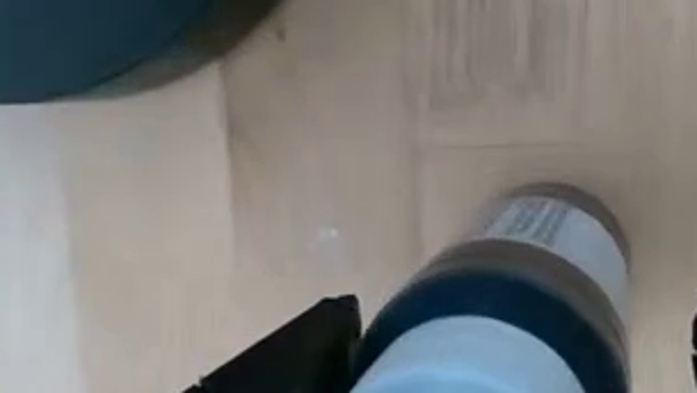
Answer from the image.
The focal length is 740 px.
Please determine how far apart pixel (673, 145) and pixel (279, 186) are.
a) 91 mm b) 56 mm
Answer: a
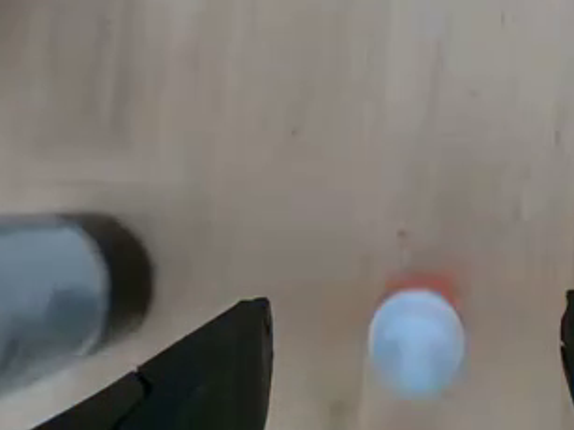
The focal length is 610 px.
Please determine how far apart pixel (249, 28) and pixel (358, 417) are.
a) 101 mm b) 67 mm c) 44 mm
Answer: a
